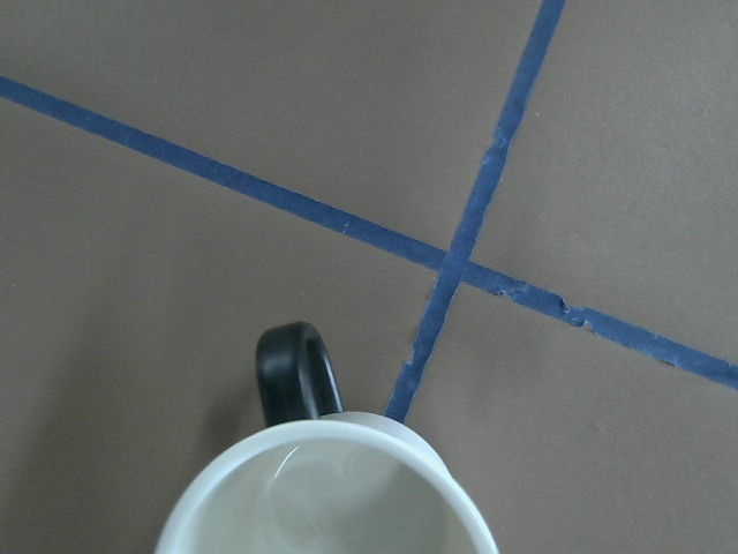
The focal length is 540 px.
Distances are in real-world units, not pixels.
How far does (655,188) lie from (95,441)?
271 millimetres

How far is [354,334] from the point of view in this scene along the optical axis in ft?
0.775

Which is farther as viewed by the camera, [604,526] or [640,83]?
[640,83]

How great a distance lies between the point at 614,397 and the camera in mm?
224

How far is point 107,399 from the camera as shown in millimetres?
239

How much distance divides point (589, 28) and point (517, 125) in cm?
5.9

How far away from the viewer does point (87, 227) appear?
25.2cm

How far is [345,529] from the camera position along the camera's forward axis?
0.732 ft

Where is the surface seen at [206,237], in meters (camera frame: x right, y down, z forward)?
(-0.075, -0.020, 0.247)

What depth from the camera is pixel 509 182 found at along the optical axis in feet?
0.792

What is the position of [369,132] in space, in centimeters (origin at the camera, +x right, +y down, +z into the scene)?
(0.0, -6.9, 25.0)

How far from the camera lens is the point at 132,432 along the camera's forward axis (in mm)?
236

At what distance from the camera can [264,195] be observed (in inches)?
9.76

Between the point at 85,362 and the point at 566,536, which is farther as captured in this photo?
the point at 85,362

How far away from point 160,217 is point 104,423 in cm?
9.5

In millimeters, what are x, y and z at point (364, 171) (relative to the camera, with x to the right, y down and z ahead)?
(-2, -50, 247)

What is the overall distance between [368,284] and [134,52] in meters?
0.164

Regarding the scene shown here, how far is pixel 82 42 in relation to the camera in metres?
0.267

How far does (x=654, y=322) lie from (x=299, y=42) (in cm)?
20.6

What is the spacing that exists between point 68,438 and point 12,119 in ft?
0.517
